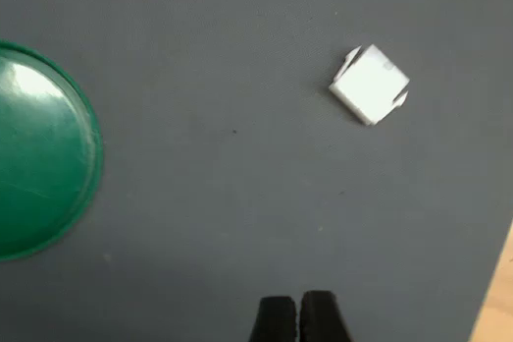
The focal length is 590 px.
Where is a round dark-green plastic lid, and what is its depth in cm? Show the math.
Position in the image: (26, 132)
Endpoints: (27, 49), (27, 255)
Span in pixels = 255 - 49 = 206 px
Real span ~ 7.8 cm
Depth = focal length * real span / span in pixels = 590 * 7.8 / 206 = 22.3 cm
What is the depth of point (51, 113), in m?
0.23
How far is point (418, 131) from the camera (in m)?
0.26
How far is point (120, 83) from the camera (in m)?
0.24
